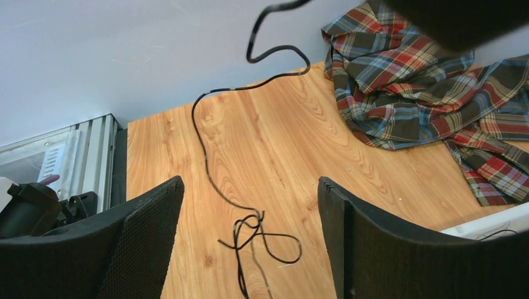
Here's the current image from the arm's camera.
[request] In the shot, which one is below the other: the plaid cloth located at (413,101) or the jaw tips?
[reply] The jaw tips
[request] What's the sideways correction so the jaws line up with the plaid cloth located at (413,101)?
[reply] Right 26.5 centimeters
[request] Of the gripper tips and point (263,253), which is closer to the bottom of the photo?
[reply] Point (263,253)
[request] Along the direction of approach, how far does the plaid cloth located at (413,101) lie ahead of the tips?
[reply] 27.6 centimeters
